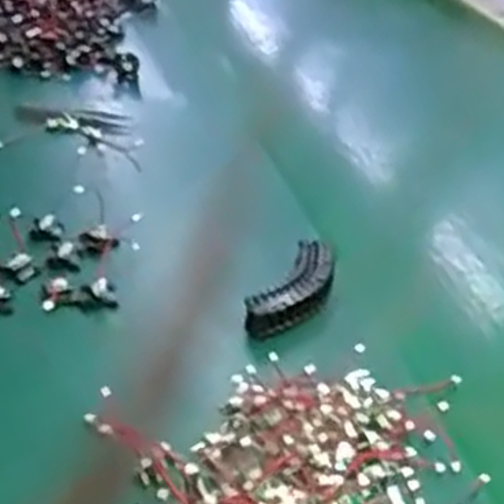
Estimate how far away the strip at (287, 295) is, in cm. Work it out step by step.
Edge pixels: (332, 249), (249, 338)
True size: about 7.7 cm
Apparent size = sqrt((332 - 249)^2 + (338 - 249)^2) = 122 px
Focal length: about 970 px
Distance from the camera = focal length * true size / apparent size = 970 * 7.7 / 122 = 61.2 cm
